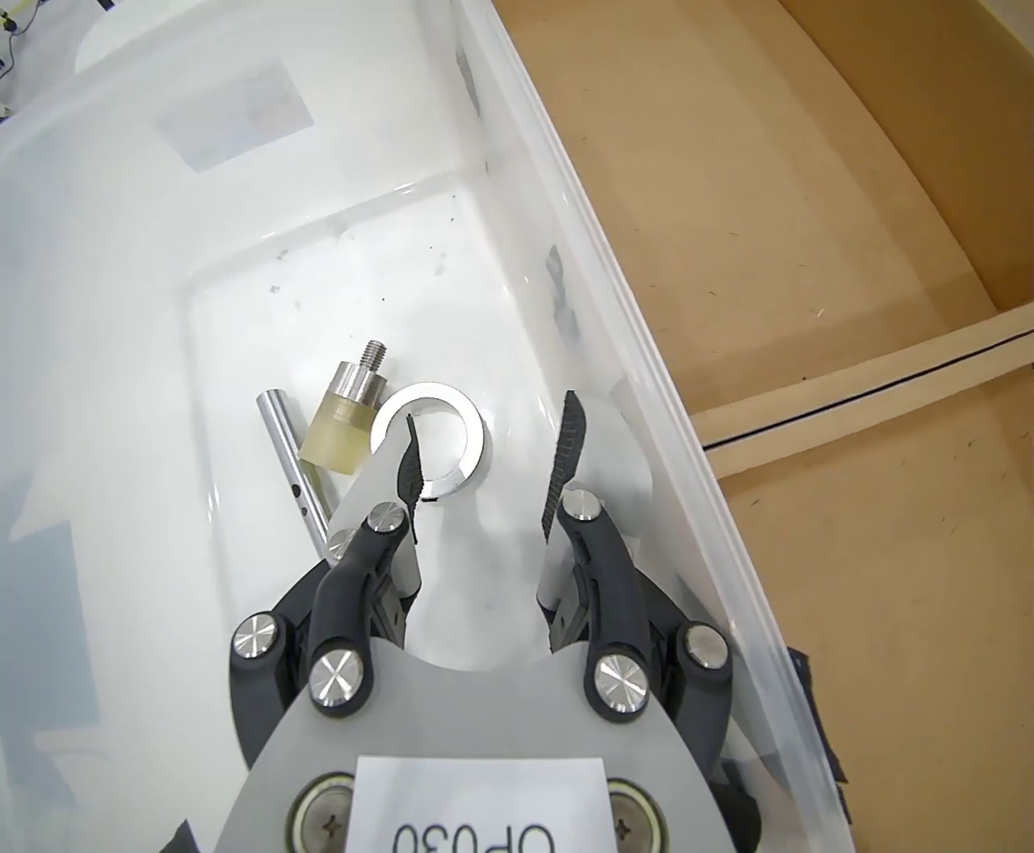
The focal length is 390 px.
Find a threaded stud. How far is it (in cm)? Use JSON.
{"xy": [343, 411], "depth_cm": 16.7}
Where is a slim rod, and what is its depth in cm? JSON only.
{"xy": [283, 445], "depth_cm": 18.3}
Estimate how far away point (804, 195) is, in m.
0.18
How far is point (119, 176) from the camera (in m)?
0.17
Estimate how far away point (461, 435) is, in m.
0.18
